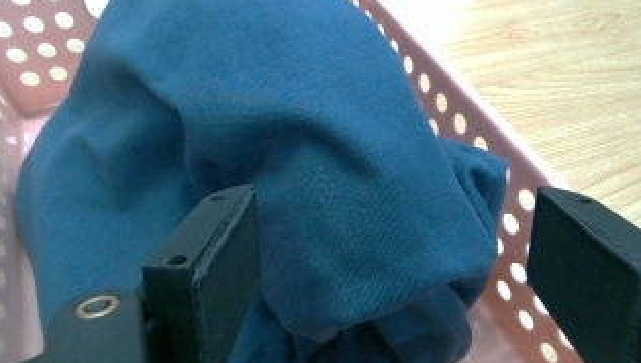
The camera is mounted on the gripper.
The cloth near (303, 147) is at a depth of 12.8 cm.
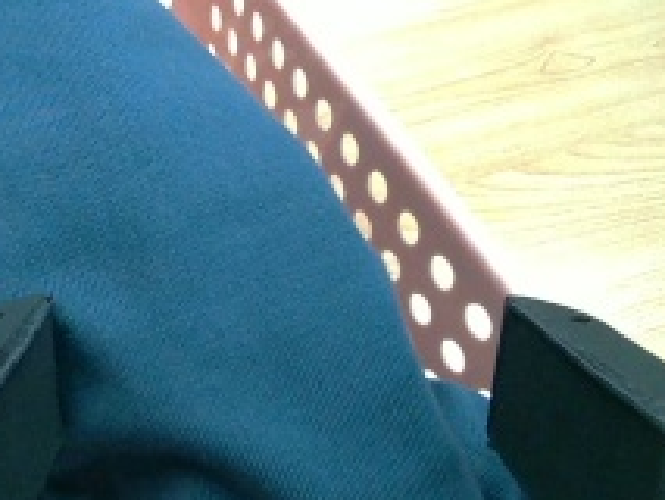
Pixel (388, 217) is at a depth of 18.5 cm.
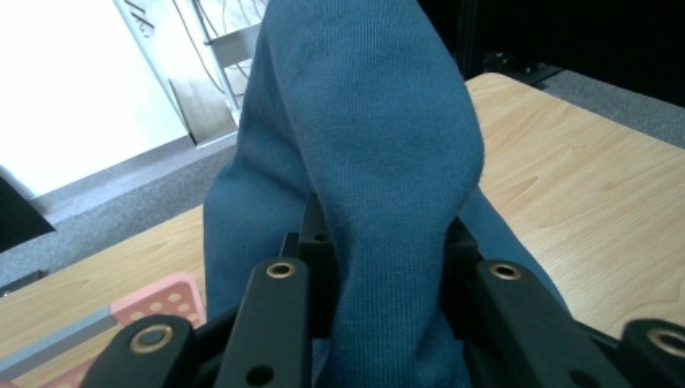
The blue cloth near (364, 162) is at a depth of 7.9 cm.
